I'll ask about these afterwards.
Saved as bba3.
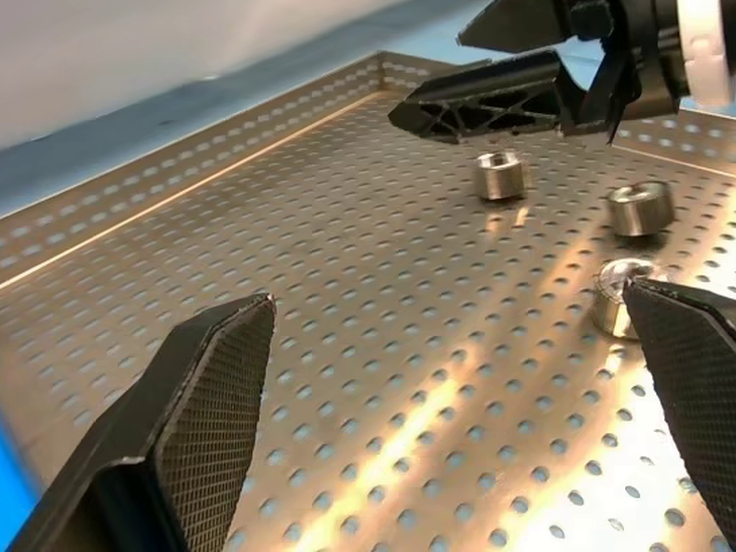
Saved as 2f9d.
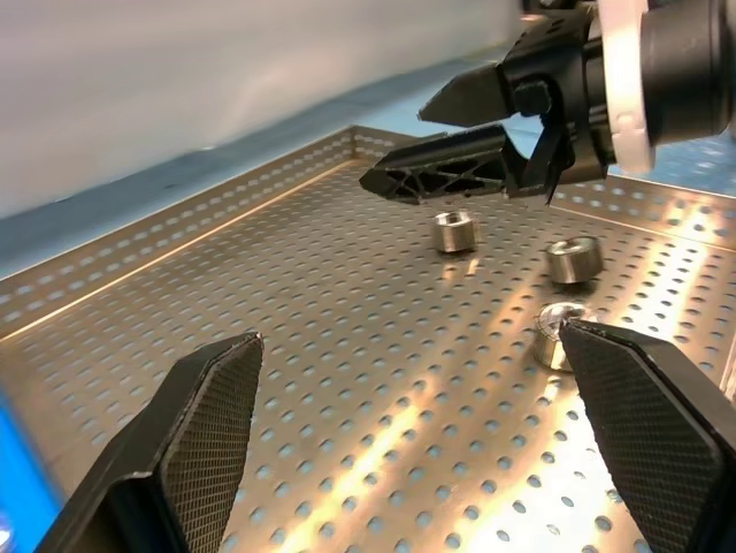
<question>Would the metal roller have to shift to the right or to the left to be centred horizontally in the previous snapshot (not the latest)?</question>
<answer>left</answer>
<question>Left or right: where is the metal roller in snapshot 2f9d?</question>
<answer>right</answer>
